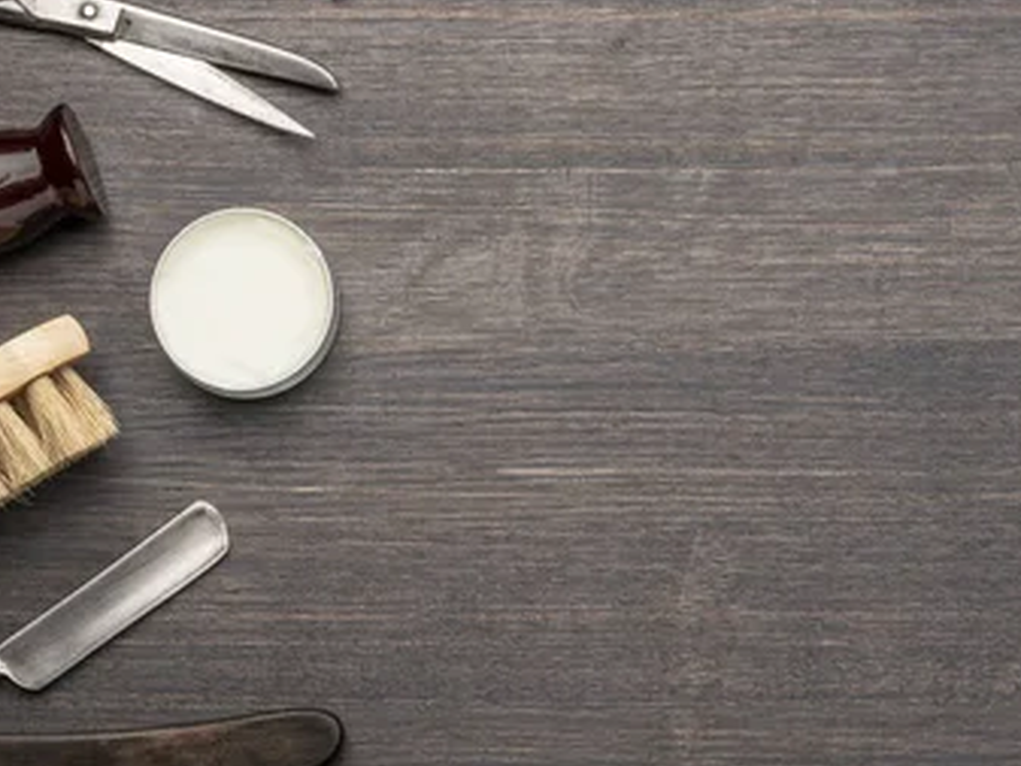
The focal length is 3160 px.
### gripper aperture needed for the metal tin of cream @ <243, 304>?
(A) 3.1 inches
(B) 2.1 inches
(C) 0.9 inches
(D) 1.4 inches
(B)

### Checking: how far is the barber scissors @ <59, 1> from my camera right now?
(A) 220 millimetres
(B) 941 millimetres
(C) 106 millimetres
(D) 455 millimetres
(B)

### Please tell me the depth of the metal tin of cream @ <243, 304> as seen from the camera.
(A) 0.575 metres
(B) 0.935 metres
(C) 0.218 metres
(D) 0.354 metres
(B)

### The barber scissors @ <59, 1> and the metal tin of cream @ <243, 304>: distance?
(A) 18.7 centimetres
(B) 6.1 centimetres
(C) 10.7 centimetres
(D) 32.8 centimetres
(C)

